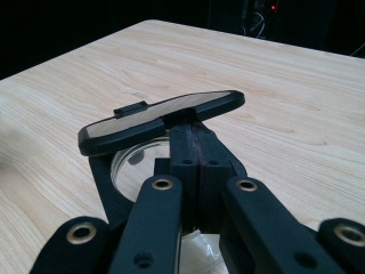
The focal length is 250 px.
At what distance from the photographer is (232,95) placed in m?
0.129

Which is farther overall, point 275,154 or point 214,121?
point 214,121

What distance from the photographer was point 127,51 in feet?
1.521

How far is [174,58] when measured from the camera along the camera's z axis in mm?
426

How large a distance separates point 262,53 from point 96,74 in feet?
0.924

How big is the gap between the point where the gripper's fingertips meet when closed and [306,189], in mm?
153

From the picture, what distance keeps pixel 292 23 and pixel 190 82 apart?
1.450 metres

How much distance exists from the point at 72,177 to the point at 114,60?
0.263m

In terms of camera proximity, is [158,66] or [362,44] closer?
[158,66]

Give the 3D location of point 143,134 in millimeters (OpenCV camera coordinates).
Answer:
(-17, -1, 108)

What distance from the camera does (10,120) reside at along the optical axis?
0.309 metres

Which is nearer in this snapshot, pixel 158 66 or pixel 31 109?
pixel 31 109

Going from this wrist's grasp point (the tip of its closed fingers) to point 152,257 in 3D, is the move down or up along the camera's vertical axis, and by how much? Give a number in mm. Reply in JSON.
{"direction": "down", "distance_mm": 17}

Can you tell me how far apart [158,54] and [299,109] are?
0.257 metres

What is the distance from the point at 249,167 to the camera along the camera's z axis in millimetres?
238

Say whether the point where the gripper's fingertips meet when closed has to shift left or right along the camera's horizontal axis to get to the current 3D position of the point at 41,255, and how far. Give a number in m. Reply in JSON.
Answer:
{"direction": "left", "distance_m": 0.032}

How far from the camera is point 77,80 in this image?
384mm

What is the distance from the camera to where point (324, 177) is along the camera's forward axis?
0.227 m

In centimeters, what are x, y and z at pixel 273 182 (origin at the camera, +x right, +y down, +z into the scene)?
(8.0, 4.0, 22.5)

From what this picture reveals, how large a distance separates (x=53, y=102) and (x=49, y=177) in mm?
146

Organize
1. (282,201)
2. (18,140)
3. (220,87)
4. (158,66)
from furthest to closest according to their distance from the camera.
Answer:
1. (158,66)
2. (220,87)
3. (18,140)
4. (282,201)

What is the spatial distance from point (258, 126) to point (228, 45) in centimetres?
23.6

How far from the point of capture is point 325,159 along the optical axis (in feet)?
0.802

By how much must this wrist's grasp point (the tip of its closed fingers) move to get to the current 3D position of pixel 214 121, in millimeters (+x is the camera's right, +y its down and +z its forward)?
(35, -24, 180)

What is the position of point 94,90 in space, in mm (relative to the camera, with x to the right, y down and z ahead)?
(-130, -68, 357)

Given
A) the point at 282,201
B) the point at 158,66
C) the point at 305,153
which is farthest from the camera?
the point at 158,66

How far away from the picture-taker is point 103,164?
121mm
